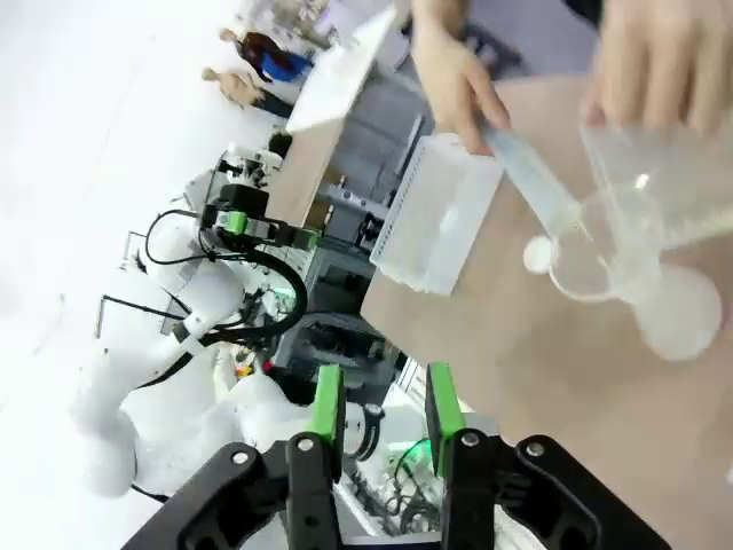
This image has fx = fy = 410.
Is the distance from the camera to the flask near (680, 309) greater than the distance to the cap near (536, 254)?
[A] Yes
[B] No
B
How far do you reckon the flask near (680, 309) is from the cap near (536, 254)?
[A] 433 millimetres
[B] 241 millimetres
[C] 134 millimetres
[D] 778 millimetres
B
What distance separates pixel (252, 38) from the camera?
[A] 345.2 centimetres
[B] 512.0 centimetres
A
